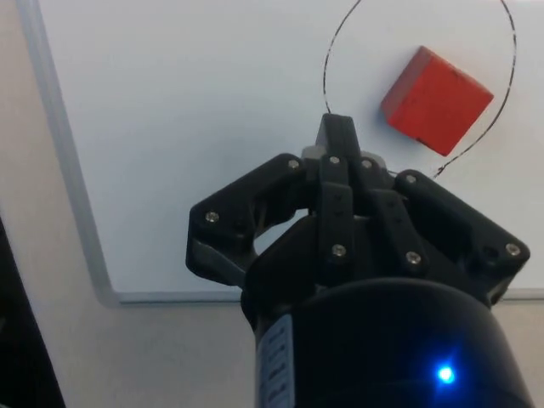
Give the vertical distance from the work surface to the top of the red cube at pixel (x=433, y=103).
about 5.3cm
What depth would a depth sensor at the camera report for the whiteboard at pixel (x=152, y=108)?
about 40.9cm
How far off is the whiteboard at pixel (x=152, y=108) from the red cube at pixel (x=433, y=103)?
about 21.2cm
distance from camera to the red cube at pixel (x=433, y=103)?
about 33.8cm
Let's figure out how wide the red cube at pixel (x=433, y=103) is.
about 6.2cm
